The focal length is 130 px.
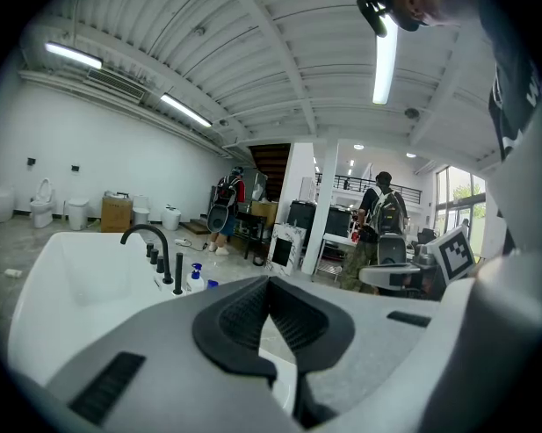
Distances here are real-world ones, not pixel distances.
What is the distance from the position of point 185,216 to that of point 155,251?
12.387 ft

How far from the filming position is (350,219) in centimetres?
242.7

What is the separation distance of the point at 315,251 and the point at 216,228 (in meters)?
1.819

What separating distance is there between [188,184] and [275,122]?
10.022 feet

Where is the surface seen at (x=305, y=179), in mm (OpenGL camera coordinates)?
(1076, 1158, -3994)

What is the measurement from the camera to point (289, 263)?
2.099m

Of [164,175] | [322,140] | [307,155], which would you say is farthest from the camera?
[307,155]

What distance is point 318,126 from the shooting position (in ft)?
7.971

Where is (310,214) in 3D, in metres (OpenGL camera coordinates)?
(0.849, 0.037, -2.778)

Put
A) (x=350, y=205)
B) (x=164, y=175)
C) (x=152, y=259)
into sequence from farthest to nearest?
(x=350, y=205) → (x=164, y=175) → (x=152, y=259)

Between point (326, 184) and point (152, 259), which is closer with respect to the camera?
point (152, 259)

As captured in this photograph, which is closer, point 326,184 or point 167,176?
point 326,184

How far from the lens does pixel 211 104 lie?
1.978 m

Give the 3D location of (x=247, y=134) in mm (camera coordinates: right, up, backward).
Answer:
(-625, 2171, -3143)

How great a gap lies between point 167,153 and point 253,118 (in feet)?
8.009

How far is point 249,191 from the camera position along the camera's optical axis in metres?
3.528

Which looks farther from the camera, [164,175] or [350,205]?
[350,205]

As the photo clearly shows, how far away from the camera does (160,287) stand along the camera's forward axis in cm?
49.9

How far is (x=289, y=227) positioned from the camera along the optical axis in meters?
2.141

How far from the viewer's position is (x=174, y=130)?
2.587m

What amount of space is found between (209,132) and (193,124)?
1.721 feet

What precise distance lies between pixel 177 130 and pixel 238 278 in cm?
366.6

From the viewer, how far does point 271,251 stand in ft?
7.413
